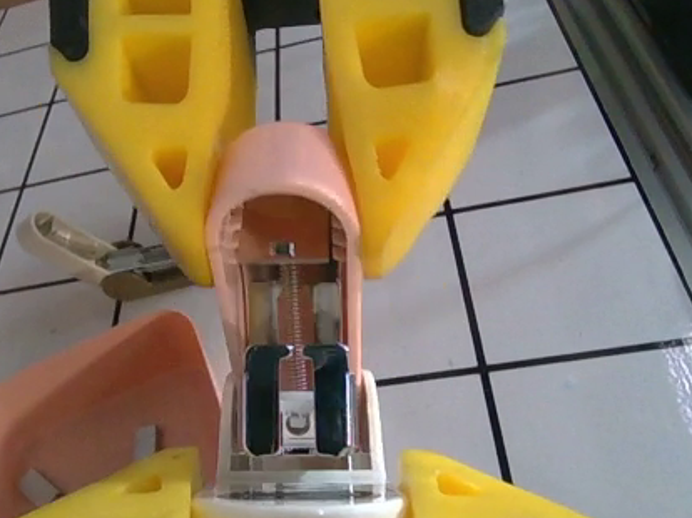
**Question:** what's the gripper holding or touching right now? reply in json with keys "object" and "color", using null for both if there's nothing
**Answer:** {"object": "stapler", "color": "pink and white"}

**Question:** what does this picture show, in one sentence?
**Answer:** it shows yellow gripper fingers at an open pink stapler above white tiles, with a pinkish tray and another small stapler off to the left.

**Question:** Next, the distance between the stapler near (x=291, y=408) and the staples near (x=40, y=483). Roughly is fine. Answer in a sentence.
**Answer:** It's about 29 cm.

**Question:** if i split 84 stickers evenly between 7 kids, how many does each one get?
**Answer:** each kid gets 12 stickers.

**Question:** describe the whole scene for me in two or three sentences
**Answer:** yellow gripper fingers are around an opened pink and white stapler, with its spring and metal parts showing. to the left there's a pinkish-orange tray with a couple of small silvery pieces in it, and a smaller cream and metal stapler lies behind it. everything is on a white tiled surface with dark grout lines.

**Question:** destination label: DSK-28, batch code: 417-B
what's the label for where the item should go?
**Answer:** dsk-28

